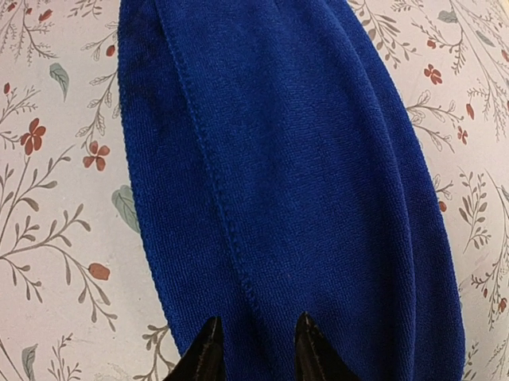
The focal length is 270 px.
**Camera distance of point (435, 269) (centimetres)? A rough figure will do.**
12

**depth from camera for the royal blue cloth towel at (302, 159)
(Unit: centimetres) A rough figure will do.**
12

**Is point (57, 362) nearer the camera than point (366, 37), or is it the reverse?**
point (57, 362)

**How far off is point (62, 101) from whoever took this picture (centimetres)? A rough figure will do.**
12

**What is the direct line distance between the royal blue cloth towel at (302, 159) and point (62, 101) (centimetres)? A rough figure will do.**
13

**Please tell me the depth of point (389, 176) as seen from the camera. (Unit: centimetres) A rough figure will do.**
12

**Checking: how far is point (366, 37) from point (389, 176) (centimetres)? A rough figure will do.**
9

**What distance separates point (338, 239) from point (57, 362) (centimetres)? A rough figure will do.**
16

